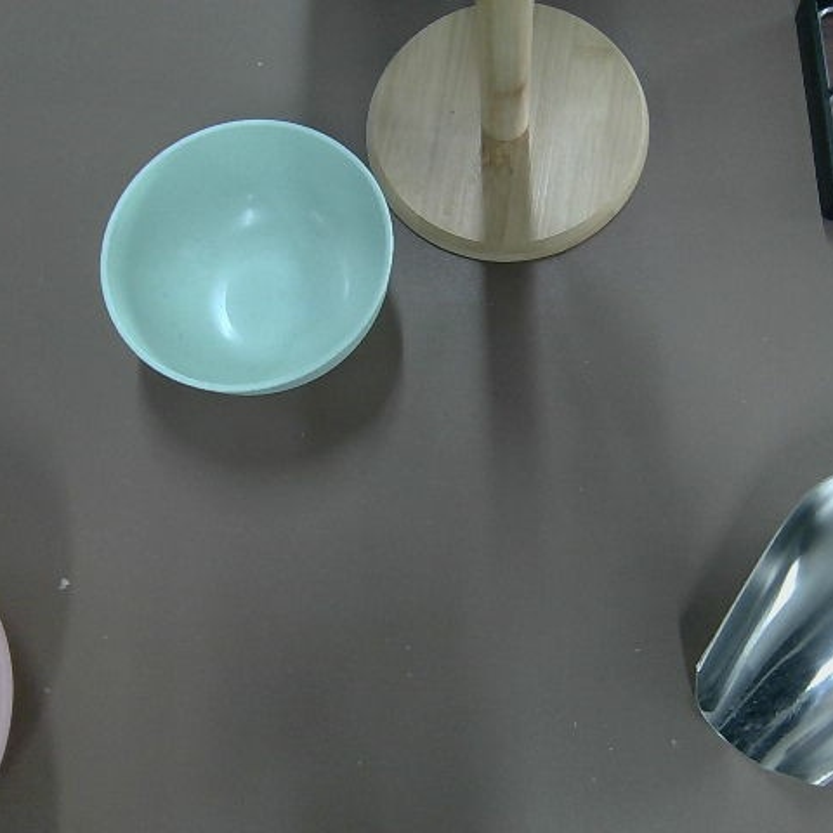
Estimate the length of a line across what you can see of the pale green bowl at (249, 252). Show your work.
True span ≈ 13.3 cm
Opposite edges: (101, 256), (391, 256)
Apparent span = 391 − 101 = 290 px
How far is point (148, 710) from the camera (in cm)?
37.5
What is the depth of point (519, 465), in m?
0.393
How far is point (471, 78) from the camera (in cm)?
43.4
